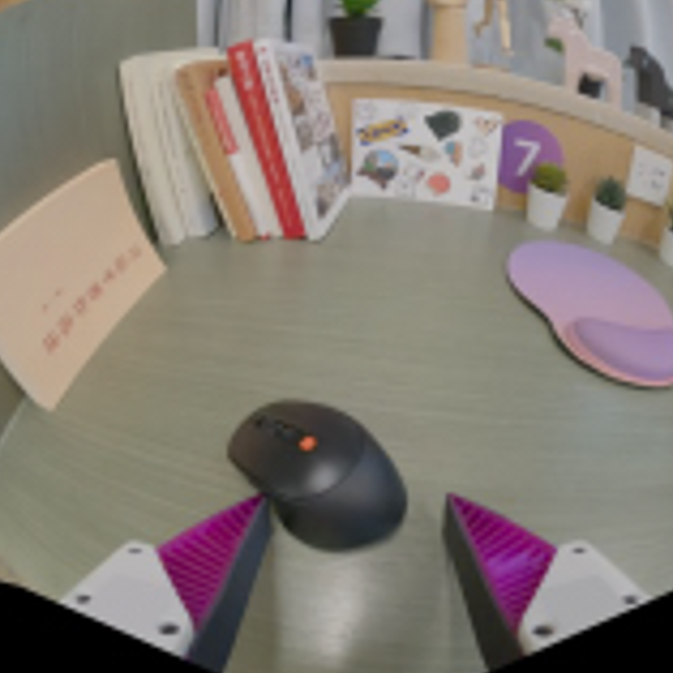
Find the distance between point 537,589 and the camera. 7.1 cm
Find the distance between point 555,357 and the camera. 27.5 cm
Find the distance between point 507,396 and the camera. 24.8 cm
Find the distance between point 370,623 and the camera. 14.5 cm
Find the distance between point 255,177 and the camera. 38.8 cm
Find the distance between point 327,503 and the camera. 16.7 cm
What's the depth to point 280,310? 33.2 cm
